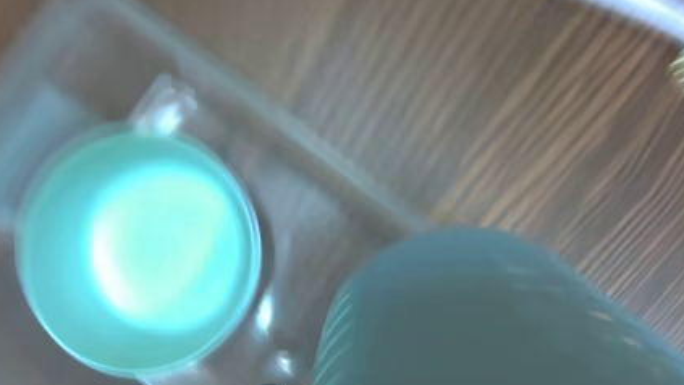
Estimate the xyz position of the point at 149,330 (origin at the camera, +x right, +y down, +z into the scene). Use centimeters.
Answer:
(-10.8, 7.8, 28.3)

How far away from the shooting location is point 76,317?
0.262 meters

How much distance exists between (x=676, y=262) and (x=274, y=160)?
0.233m

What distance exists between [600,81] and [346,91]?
0.142m

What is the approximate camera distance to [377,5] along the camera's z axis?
317mm

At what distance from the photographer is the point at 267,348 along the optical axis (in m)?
0.308

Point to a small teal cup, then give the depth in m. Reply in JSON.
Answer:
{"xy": [141, 248], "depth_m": 0.296}

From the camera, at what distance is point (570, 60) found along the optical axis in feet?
1.018

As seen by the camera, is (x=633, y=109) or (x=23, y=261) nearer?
(x=23, y=261)

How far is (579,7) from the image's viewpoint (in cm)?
31.2

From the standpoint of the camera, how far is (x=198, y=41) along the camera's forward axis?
0.321m

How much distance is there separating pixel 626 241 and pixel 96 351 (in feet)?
0.956

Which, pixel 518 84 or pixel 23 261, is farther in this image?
pixel 518 84

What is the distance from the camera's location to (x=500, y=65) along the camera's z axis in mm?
312

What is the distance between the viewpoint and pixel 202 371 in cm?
30.8

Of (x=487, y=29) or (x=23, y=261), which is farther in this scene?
(x=487, y=29)

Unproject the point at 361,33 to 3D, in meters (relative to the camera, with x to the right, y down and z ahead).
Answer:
(0.011, -0.093, 0.316)

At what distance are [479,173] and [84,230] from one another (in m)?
0.227
